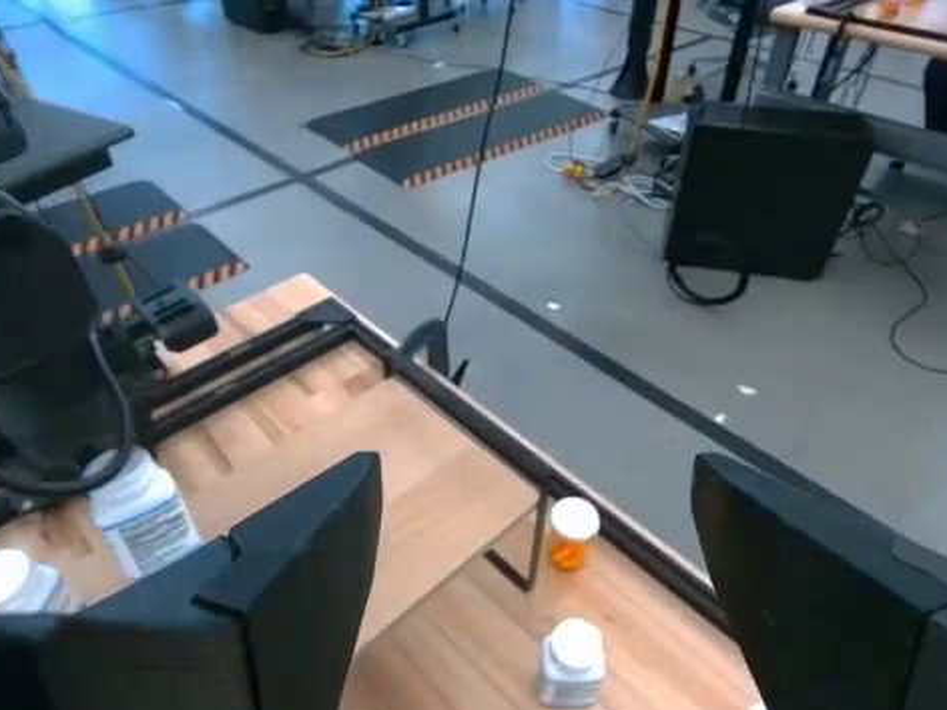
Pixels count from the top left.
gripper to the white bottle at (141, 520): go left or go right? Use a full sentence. In the photo, the white bottle at (141, 520) is found to the left of the gripper.
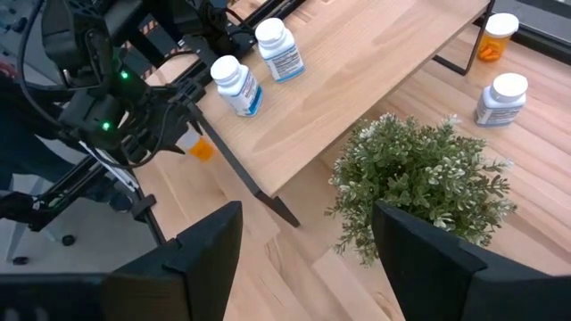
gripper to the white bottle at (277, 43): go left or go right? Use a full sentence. In the photo, the white bottle at (277, 43) is found to the left of the gripper.
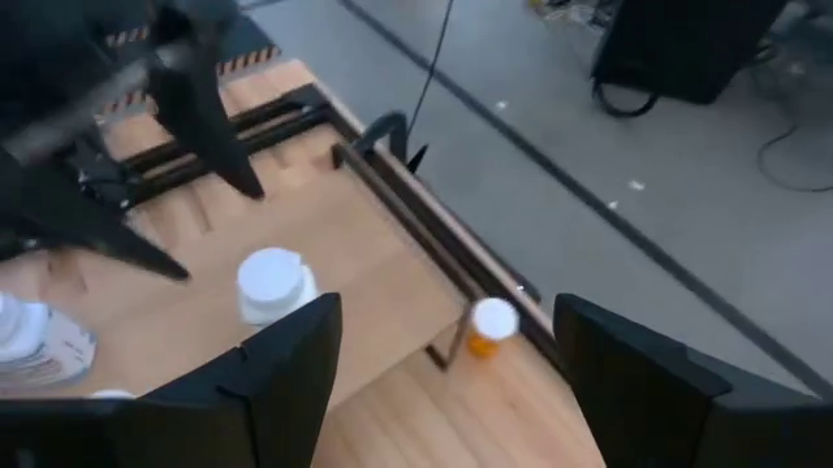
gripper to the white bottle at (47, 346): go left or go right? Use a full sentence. In the photo, the white bottle at (47, 346) is found to the left of the gripper.
